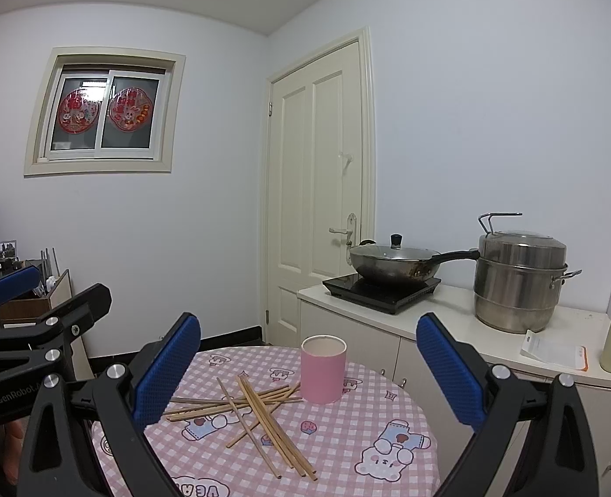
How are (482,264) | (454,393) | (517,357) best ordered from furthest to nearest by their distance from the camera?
(482,264)
(517,357)
(454,393)

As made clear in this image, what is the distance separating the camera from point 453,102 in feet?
2.766

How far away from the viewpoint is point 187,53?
139.4 cm

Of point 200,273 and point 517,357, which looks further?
point 200,273

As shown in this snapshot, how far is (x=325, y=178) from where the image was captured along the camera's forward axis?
143.4cm

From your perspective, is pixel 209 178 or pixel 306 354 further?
pixel 209 178

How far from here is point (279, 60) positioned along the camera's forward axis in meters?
1.669

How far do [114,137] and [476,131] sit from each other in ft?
6.412

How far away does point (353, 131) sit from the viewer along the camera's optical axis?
4.093 ft

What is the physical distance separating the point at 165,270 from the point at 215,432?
144.2 cm

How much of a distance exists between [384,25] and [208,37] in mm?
1296

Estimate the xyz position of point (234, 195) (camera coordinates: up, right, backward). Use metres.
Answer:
(0.367, -0.498, -1.811)

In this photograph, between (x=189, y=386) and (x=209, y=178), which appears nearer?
(x=189, y=386)

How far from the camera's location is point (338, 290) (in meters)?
0.816

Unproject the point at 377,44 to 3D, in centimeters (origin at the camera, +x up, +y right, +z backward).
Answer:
(102.8, 36.6, -105.0)

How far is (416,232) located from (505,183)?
42.8cm

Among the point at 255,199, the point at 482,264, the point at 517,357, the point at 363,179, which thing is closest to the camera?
the point at 517,357

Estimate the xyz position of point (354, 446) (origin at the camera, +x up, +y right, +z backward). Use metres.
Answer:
(-0.297, 0.073, -0.322)

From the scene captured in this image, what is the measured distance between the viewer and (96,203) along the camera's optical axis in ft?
4.026

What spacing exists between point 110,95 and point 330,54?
144.8 centimetres

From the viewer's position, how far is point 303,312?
87.6cm

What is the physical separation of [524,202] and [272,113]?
5.510ft

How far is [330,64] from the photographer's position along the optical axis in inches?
51.76
